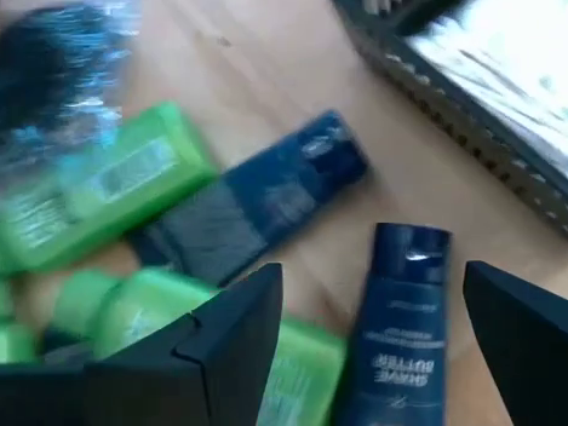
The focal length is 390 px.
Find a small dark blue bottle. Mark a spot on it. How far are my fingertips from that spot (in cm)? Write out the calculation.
Where the fingertips would meet: pixel (381, 274), depth ≈ 10.9 cm
Small dark blue bottle: pixel (392, 391), depth ≈ 12.3 cm
Forward = object depth - fingertip depth = 12.3 - 10.9 = 1.4 cm
Right of the fingertips ≈ 0.5 cm
Down from the fingertips ≈ 4.0 cm
Straight-line distance = sqrt(forward^2 + right^2 + down^2) = sqrt(1.4^2 + 0.5^2 + 4.0^2) = 4.3 cm
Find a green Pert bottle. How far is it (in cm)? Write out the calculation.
Position in the image: (73, 209)
Edges: (56, 168), (101, 244)
Size in the image = sqrt((101 - 56)^2 + (244 - 168)^2) = 88 px
Real size ≈ 3.3 cm
Distance from the camera = focal length * real size / size in the image = 390 * 3.3 / 88 = 14.6 cm
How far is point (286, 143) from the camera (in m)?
0.143
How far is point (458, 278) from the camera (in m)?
0.149
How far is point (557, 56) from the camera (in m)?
0.142
